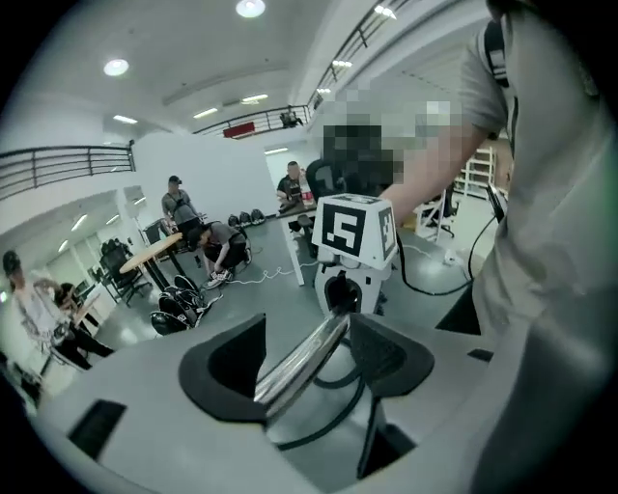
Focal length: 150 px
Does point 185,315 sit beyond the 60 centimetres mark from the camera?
yes

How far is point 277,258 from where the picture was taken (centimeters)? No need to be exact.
207 centimetres

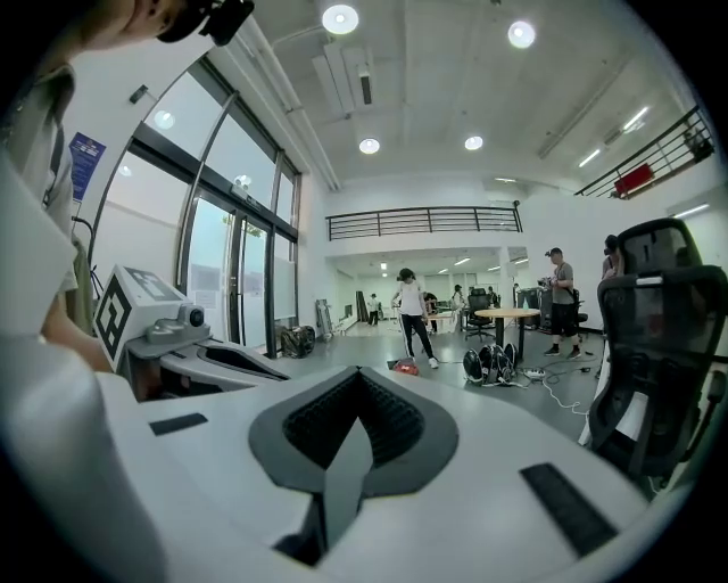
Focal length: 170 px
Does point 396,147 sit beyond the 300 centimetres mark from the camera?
yes

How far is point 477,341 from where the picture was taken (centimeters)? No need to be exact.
330 centimetres

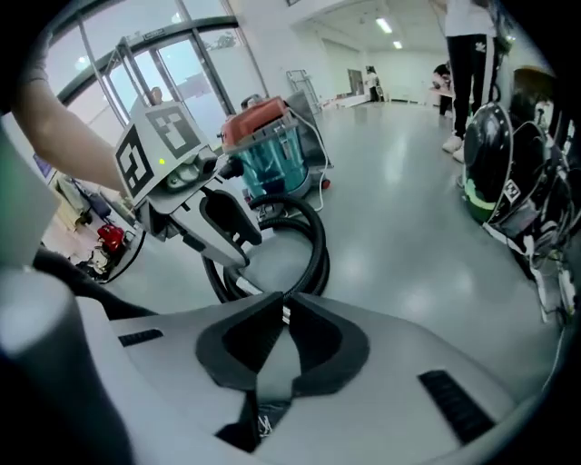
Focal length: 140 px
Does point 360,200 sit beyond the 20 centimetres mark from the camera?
yes

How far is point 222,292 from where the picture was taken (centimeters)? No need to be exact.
39 centimetres

